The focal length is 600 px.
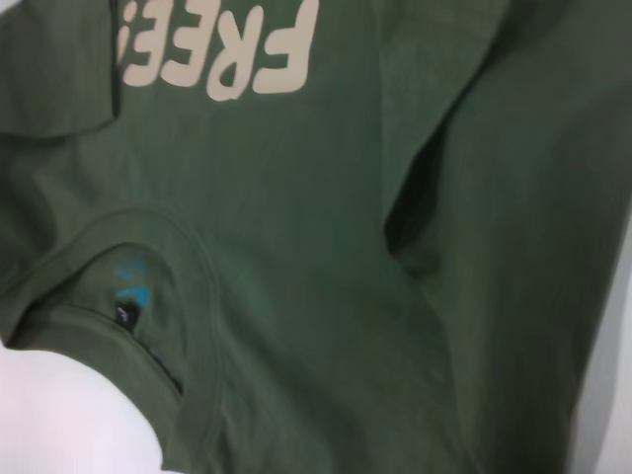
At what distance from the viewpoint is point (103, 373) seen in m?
0.340

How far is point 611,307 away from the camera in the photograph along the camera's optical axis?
0.190 metres

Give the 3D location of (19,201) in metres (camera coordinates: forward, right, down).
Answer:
(0.409, -0.205, -0.025)

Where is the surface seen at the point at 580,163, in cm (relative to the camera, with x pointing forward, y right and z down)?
(19.5, 8.3, -2.4)

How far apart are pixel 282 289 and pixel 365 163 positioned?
6.8 centimetres

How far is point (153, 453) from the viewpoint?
0.304m

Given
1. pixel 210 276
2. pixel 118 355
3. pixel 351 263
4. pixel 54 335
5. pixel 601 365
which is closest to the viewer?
pixel 601 365

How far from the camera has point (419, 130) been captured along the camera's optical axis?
225 millimetres

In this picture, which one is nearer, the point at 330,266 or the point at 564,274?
the point at 564,274

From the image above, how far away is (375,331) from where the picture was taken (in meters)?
0.236

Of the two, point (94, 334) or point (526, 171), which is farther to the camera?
point (94, 334)

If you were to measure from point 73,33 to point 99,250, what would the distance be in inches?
6.35

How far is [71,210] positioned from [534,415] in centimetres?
30.4

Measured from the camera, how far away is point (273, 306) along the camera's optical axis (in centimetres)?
27.1

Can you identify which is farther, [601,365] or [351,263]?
[351,263]

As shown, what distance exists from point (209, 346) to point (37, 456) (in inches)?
6.41

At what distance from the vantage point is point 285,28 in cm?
29.4

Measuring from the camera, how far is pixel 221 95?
0.315 metres

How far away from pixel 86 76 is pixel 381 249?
26.1 cm

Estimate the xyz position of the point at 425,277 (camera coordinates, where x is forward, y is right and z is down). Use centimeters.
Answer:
(22.5, 3.9, 1.5)

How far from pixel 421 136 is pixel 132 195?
194 millimetres

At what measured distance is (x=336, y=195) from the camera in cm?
25.9

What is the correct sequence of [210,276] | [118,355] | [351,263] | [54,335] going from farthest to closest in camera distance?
[54,335] → [118,355] → [210,276] → [351,263]
